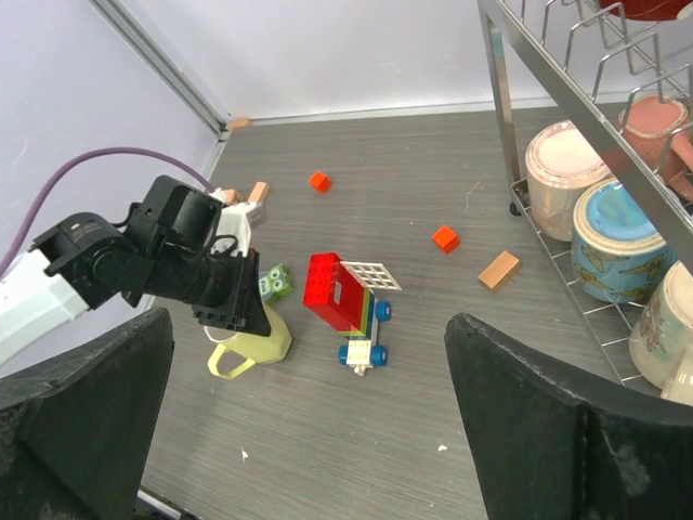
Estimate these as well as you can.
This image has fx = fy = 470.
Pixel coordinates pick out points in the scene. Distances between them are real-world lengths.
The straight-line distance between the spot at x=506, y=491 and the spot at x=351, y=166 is 29.5 in.
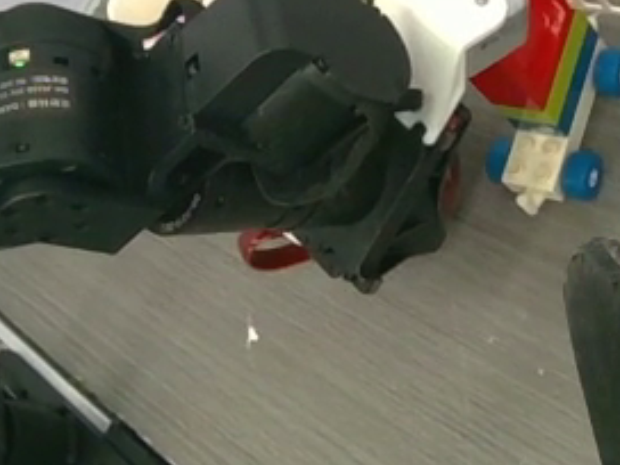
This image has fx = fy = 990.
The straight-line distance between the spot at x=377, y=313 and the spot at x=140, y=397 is 7.5 in.
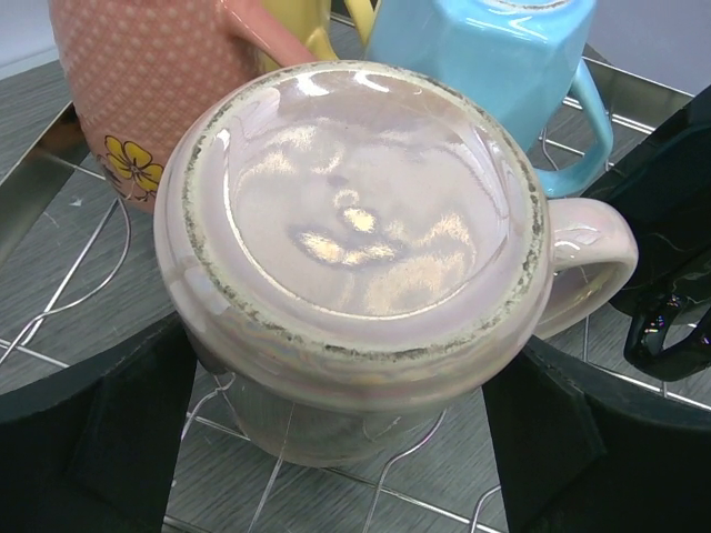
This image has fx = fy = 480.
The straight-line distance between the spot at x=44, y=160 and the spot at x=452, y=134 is 7.2 in.
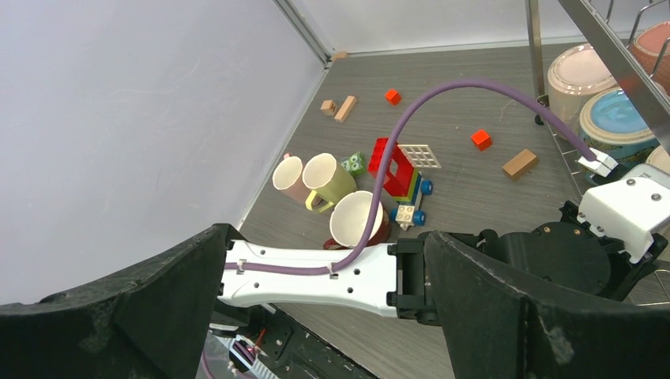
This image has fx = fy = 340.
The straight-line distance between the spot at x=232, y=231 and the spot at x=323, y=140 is 22.6 in.
